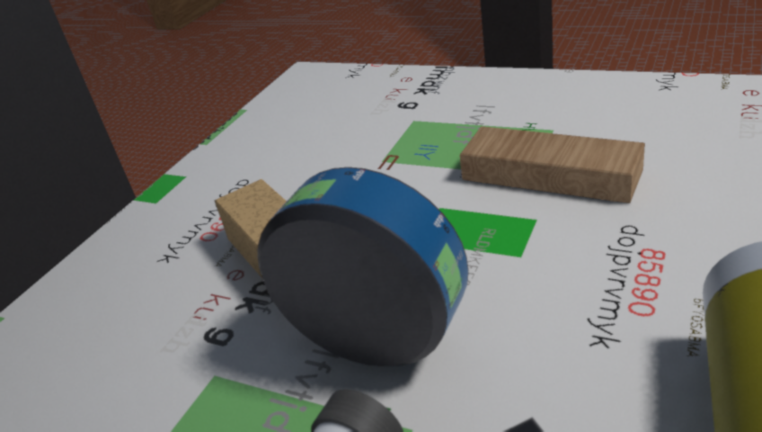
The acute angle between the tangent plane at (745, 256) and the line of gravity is 57 deg.
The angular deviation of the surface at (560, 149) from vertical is 90 deg.
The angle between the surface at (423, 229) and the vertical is 41 deg.
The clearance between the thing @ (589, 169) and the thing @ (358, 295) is 4 in.
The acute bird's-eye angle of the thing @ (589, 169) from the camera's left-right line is 28 deg.
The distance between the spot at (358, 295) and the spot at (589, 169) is 6 in.
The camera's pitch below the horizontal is 35 deg.
